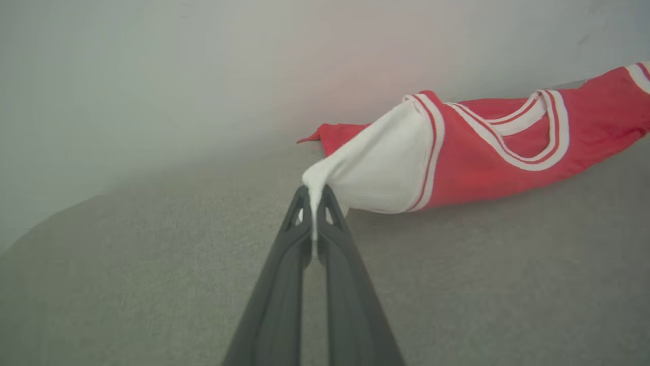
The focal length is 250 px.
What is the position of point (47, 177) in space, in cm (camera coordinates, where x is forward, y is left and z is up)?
(41.0, 48.7, -0.4)

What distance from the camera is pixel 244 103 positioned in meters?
0.407

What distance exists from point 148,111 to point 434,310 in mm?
457

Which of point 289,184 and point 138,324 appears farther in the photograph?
point 289,184

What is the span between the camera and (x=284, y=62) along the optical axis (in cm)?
37.9

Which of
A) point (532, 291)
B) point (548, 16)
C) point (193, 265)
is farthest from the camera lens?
point (548, 16)

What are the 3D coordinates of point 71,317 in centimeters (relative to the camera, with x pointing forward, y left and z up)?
(21.0, 23.1, -13.1)

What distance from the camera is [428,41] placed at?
0.407 m

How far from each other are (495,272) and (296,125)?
36.1 centimetres

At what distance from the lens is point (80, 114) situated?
0.359 metres

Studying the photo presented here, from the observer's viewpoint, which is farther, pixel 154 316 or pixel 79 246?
pixel 79 246

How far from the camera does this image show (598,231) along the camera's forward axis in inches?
9.06

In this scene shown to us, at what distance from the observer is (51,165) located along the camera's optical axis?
0.398m

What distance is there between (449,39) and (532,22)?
169 mm

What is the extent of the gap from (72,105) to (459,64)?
63.6 centimetres

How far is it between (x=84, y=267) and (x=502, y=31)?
2.275 ft

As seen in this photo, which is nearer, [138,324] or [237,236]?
[138,324]

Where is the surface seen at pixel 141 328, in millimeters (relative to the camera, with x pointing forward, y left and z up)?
(199, 153, -129)

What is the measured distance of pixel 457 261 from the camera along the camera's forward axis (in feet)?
0.724

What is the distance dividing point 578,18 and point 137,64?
2.505ft

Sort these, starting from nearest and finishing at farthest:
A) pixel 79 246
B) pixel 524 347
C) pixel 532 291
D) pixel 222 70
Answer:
pixel 524 347 < pixel 532 291 < pixel 79 246 < pixel 222 70

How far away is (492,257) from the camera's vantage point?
0.220 m

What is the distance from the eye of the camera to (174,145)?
0.427m
